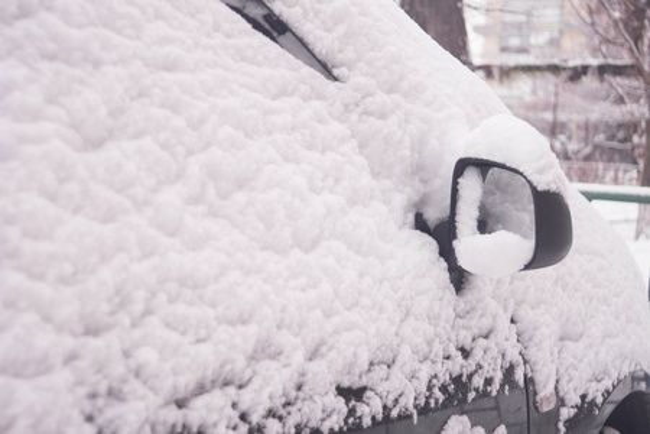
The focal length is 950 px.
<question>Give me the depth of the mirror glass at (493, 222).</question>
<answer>~161 centimeters</answer>
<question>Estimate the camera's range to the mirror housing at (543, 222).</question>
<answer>~146 centimeters</answer>
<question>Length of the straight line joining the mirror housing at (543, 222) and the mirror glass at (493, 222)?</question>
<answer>~16 centimeters</answer>
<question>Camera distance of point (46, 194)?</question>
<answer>~116 centimeters</answer>
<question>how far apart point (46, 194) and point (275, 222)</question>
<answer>~33 centimeters</answer>
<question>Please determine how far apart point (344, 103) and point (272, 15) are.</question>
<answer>~18 centimeters</answer>
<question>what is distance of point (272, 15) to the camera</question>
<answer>~148 centimeters</answer>
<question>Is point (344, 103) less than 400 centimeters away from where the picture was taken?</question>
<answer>yes</answer>
